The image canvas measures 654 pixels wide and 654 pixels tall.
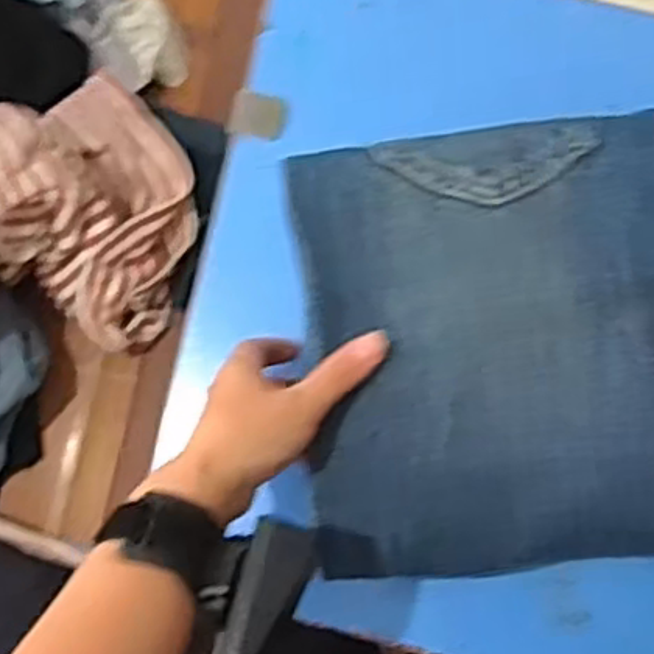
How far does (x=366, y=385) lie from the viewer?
0.490 meters

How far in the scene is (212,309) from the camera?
591mm

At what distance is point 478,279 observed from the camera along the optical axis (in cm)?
50.0

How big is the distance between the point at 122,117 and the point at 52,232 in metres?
0.125

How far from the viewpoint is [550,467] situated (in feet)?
1.572

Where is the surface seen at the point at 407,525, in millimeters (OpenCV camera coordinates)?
(43, 105, 480)

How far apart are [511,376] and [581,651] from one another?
0.176 metres

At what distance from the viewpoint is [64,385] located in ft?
3.147

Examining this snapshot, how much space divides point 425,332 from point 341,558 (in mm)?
127

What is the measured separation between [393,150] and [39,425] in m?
0.575

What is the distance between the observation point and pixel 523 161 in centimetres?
51.5

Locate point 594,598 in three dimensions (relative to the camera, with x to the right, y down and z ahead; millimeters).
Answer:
(160, 162, 530)

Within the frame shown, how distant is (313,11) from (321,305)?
19.8 centimetres

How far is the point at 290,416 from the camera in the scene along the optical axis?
1.504ft

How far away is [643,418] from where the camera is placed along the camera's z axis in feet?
1.563

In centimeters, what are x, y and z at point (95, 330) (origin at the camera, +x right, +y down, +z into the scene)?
(-21.4, 0.8, 88.8)

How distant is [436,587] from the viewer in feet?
1.778

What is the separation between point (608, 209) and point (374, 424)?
0.548ft
